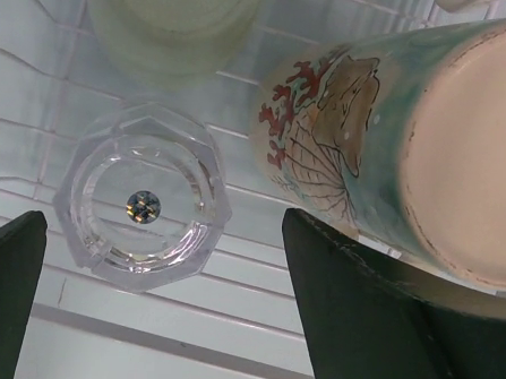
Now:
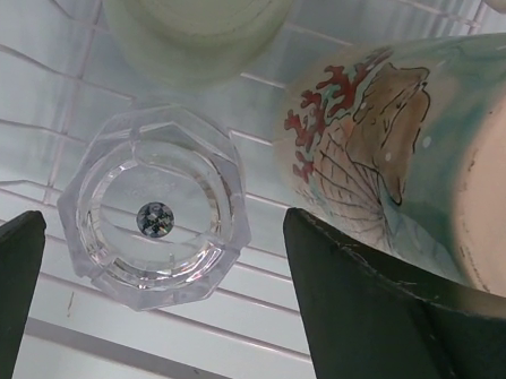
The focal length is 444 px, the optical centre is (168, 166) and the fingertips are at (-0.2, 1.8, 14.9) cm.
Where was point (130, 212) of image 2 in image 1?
[120, 205]
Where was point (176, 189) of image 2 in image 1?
[161, 176]
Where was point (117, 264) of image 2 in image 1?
[112, 252]
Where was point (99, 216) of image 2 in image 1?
[92, 210]
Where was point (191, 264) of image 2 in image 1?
[179, 246]
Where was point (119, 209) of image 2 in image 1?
[109, 203]
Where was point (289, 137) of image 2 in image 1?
[263, 128]
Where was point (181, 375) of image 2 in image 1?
[169, 348]
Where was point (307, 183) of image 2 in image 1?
[280, 170]
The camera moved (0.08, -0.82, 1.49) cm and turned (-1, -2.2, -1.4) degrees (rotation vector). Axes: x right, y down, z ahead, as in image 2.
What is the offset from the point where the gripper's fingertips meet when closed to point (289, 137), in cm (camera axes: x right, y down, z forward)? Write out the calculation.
In image 1: (263, 128)
Lens distortion: small
Without the rotation = (263, 128) rotated by (1, 2.2, 1.4) degrees = (282, 122)
Shift in y = 122 - 137 = -15 px
Pixels from centre = 122 - 166 = -44 px
Depth = (focal length * move down - pixels from centre * move ahead) / shift = (444 * (-0.82) - (-44) * 1.49) / (-15) = (-364.08 - (-65.56)) / (-15) = -298.52 / (-15) = 19.9 cm
Right of the camera = (x - centre x) * depth / focal length = (289 - 168) * 19.9 / 444 = 5.4 cm
Down from the camera = (y - centre y) * depth / focal length = (137 - 166) * 19.9 / 444 = -1.3 cm
Offset = (right, down, depth) - fingertips = (5.4, -1.3, 19.9) - (-0.2, 1.8, 14.9) = (5.6, -3.1, 5.0) cm
Between the fingers? no
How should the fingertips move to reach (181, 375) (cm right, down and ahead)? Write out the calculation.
In image 1: (169, 348)
Lens distortion: small
Without the rotation = (169, 348) rotated by (1, 2.2, 1.4) degrees = (182, 339)
Shift in y = 339 - 375 = -36 px
Pixels from centre = 339 - 166 = 173 px
Depth = (focal length * move down - pixels from centre * move ahead) / shift = (444 * (-0.82) - 173 * 1.49) / (-36) = (-364.08 - 257.77) / (-36) = -621.85 / (-36) = 17.3 cm
Right of the camera = (x - centre x) * depth / focal length = (181 - 168) * 17.3 / 444 = 0.5 cm
Down from the camera = (y - centre y) * depth / focal length = (375 - 166) * 17.3 / 444 = 8.1 cm
Offset = (right, down, depth) - fingertips = (0.5, 8.1, 17.3) - (-0.2, 1.8, 14.9) = (0.7, 6.3, 2.4) cm
Between the fingers? no
